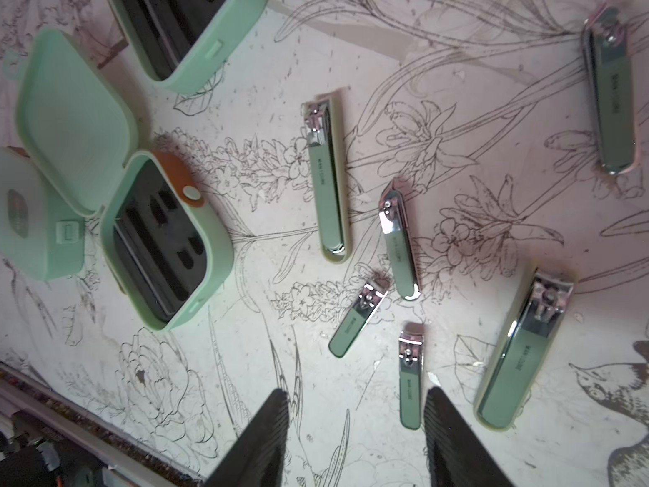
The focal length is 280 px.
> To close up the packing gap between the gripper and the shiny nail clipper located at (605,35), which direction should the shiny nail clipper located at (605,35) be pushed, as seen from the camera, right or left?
Left
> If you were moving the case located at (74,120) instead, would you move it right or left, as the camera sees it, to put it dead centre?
Right
